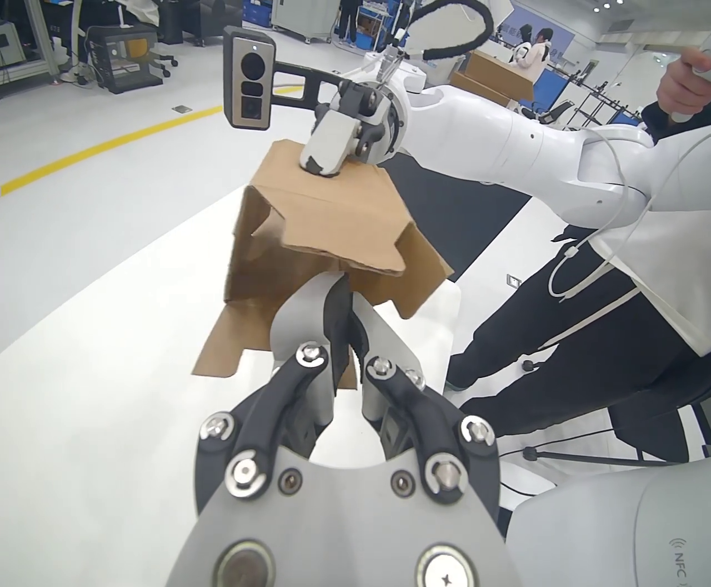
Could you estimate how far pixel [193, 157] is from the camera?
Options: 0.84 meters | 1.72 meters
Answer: 1.72 meters
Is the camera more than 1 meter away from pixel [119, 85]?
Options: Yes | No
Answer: Yes
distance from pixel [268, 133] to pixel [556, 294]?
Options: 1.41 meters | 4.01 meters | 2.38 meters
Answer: 2.38 meters
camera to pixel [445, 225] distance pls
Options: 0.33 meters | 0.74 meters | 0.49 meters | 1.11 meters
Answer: 1.11 meters
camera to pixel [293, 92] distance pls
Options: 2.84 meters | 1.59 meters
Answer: 2.84 meters
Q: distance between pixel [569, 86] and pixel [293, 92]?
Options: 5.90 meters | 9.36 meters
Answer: 5.90 meters
